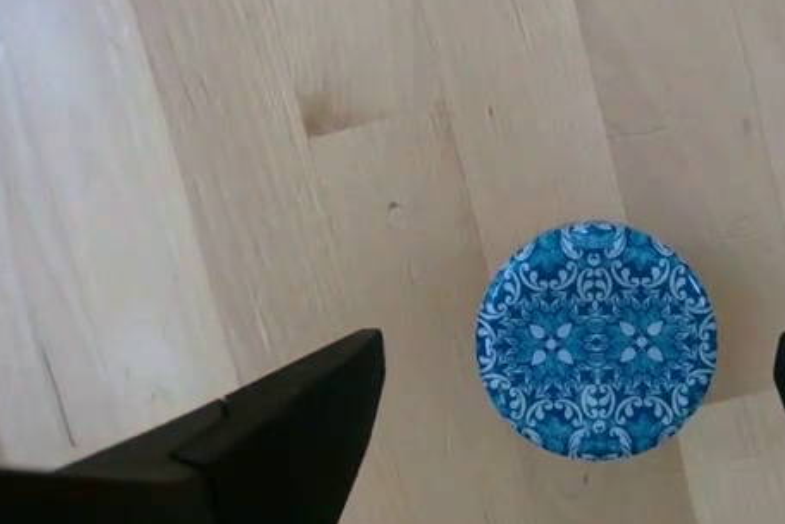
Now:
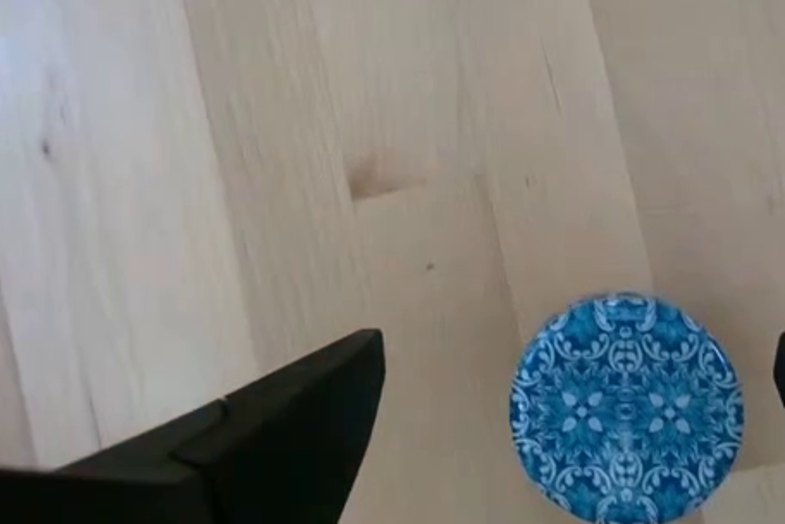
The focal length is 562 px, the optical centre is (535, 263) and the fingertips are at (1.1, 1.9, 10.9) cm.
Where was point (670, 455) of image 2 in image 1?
[643, 385]
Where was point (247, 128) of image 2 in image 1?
[189, 61]
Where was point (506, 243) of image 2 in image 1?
[471, 176]
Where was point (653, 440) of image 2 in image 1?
[625, 370]
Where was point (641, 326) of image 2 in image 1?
[609, 252]
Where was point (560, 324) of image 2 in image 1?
[525, 254]
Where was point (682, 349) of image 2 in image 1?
[653, 274]
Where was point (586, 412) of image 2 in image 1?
[555, 344]
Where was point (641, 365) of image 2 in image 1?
[610, 293]
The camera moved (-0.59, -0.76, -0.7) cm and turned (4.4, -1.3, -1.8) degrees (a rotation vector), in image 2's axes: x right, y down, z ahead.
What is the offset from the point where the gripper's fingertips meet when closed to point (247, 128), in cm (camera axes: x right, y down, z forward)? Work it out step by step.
Same point in image 1: (189, 61)
Lens distortion: small
With the camera's turn undone = (189, 61) rotated by (-4.4, 1.3, 1.8) degrees = (220, 101)
Parallax in x = 220 - 247 = -27 px
Pixels from centre = 220 - 535 = -315 px
Depth = (focal length * move right - pixels from centre * move ahead) / parallax = (562 * (-0.59) - (-315) * (-0.7)) / (-27) = (-331.58 - 220.5) / (-27) = -552.08 / (-27) = 20.4 cm
Right of the camera ~ -10.6 cm
Down from the camera ~ -5.0 cm
From the fingertips = (right, down, depth) - fingertips = (-10.6, -5.0, 20.4) - (1.1, 1.9, 10.9) = (-11.7, -6.9, 9.5) cm
If I closed now, would that point be between the fingertips? no
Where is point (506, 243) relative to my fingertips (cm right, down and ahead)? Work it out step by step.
Same point in image 1: (471, 176)
Lens distortion: small
With the camera's turn undone = (471, 176) rotated by (-4.4, 1.3, 1.8) degrees = (486, 218)
Parallax in y = 218 - 243 = -25 px
Pixels from centre = 218 - 263 = -45 px
Depth = (focal length * move down - pixels from centre * move ahead) / parallax = (562 * (-0.76) - (-45) * (-0.7)) / (-25) = (-427.12 - 31.5) / (-25) = -458.62 / (-25) = 18.3 cm
Right of the camera = (x - centre x) * depth / focal length = (506 - 535) * 18.3 / 562 = -0.9 cm
Down from the camera = (y - centre y) * depth / focal length = (243 - 263) * 18.3 / 562 = -0.7 cm
From the fingertips = (right, down, depth) - fingertips = (-0.9, -0.7, 18.3) - (1.1, 1.9, 10.9) = (-2.0, -2.6, 7.4) cm
If I closed now, would that point be between the fingertips? no
